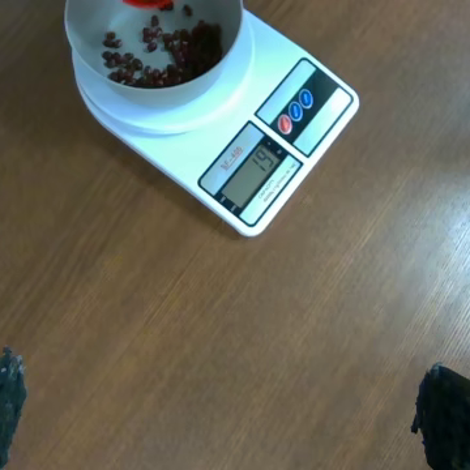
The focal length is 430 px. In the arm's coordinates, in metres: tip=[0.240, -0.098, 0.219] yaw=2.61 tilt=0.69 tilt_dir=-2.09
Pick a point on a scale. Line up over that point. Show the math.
Scale: pixel (236, 144)
Spot straight below the gripper: (230, 350)
Gap right in the picture ≈ 0.005 m
Gap up in the picture ≈ 0.157 m
Picture right, in the arm's axes = (cos(yaw), sin(yaw)) = (cos(2.61), sin(2.61)) = (-0.862, 0.507)
Picture up, in the arm's axes = (-sin(yaw), cos(yaw)) = (-0.507, -0.862)
Move = gap right × picture right + gap up × picture up = 0.005 × (-0.862, 0.507) + 0.157 × (-0.507, -0.862) = (-0.084, -0.133) m
Goal = tip + move = (0.240, -0.098) + (-0.084, -0.133) = (0.156, -0.231) m
Distance to move = √((-0.084)² + (-0.133)²) = 0.157 m
Lined up already (within 0.02 m)? 0.157 ≥ 0.02, so no
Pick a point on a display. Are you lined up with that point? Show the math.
Display: pixel (248, 178)
Spot straight below the gripper: (230, 350)
Gap right in the picture ≈ 0.014 m
Gap up in the picture ≈ 0.130 m
Picture right, in the arm's axes = (cos(yaw), sin(yaw)) = (cos(2.61), sin(2.61)) = (-0.862, 0.507)
Picture up, in the arm's axes = (-sin(yaw), cos(yaw)) = (-0.507, -0.862)
Move = gap right × picture right + gap up × picture up = 0.014 × (-0.862, 0.507) + 0.130 × (-0.507, -0.862) = (-0.078, -0.105) m
Goal = tip + move = (0.240, -0.098) + (-0.078, -0.105) = (0.162, -0.203) m
Distance to move = √((-0.078)² + (-0.105)²) = 0.131 m
Lined up (within 0.02 m)? 0.131 ≥ 0.02, so no
